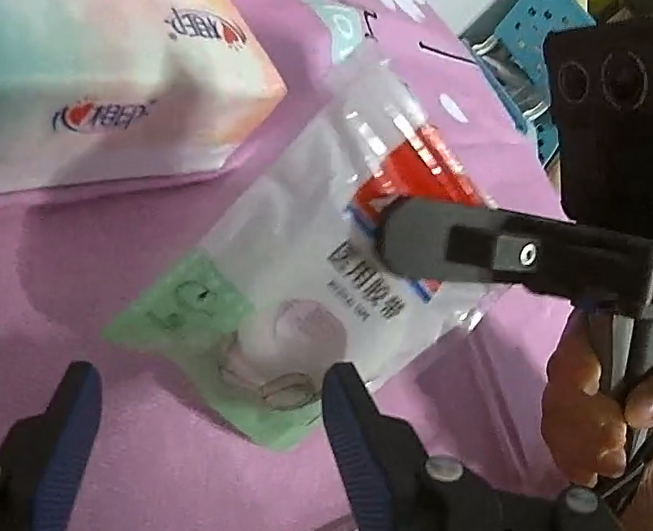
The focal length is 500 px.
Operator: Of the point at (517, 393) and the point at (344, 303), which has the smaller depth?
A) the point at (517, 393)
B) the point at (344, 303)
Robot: B)
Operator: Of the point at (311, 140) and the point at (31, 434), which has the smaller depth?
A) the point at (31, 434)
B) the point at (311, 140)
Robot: A)
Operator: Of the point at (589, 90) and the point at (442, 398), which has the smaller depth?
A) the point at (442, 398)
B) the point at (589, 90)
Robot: B)
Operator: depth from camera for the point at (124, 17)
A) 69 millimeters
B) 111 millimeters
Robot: B)
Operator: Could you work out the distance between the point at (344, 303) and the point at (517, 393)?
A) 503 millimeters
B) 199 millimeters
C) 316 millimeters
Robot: B)
